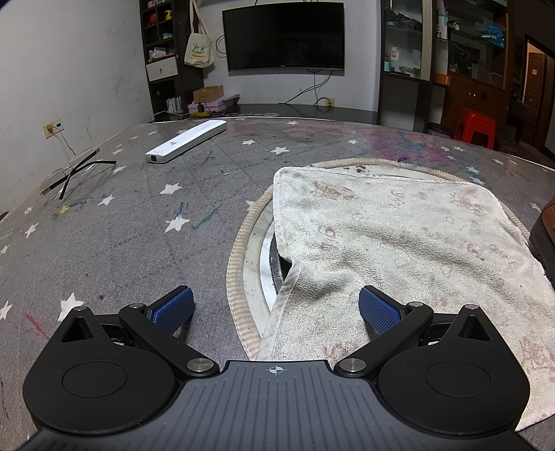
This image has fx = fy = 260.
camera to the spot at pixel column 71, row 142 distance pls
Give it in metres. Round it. 1.30 metres
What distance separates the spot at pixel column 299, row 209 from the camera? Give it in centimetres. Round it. 23 centimetres
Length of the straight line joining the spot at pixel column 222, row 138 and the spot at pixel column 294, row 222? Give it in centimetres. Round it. 24 centimetres
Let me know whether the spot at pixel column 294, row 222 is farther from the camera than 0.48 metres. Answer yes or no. No
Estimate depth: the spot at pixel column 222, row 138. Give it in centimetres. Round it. 38 centimetres
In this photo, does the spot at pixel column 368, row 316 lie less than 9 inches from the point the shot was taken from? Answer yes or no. Yes
